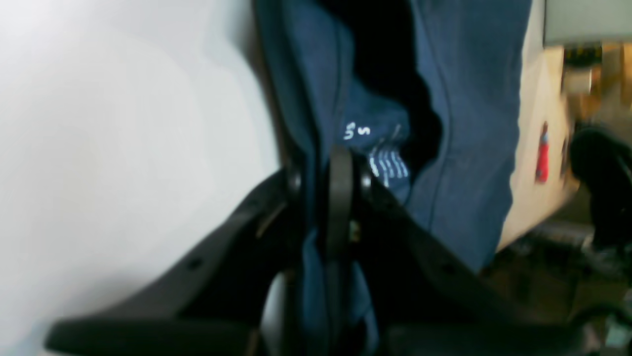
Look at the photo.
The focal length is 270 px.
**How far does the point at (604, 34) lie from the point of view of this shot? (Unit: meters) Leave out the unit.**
0.403

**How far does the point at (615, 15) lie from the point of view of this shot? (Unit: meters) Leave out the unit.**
0.391

